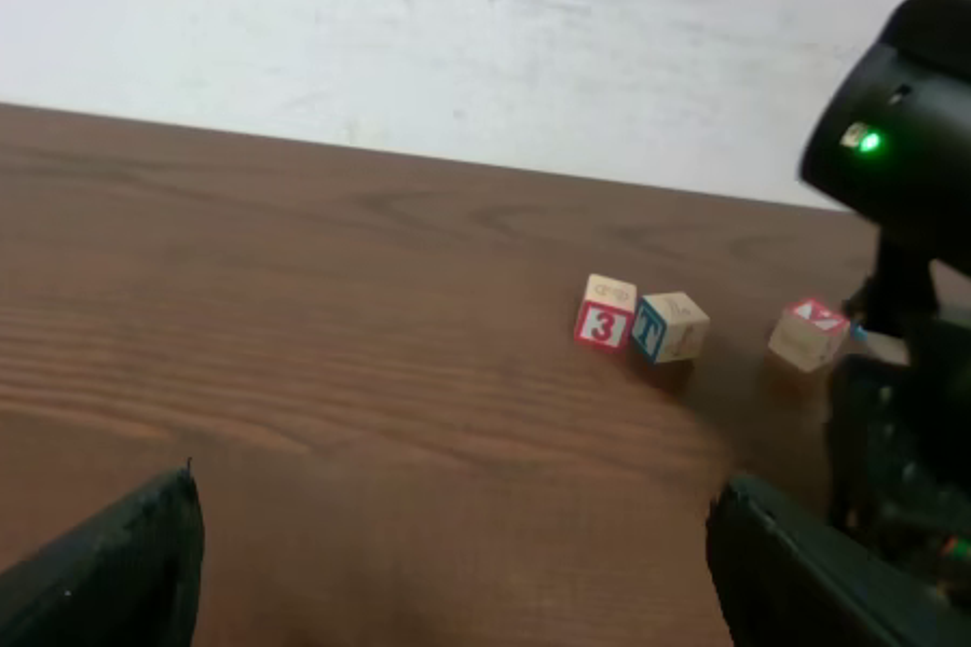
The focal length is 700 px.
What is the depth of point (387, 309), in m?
0.416
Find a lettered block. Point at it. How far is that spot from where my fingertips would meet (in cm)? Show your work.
Where the fingertips would meet: at (451, 507), depth: about 9.5 cm
Lettered block: at (805, 341), depth: about 41.7 cm
Forward = object depth - fingertip depth = 41.7 - 9.5 = 32.2 cm
Right of the fingertips: about 20.9 cm
Down from the fingertips: about 1.5 cm
Straight-line distance = sqrt(forward^2 + right^2 + down^2) = sqrt(32.2^2 + 20.9^2 + 1.5^2) = 38.4 cm
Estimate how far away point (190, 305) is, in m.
0.392
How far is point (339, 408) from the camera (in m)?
0.340
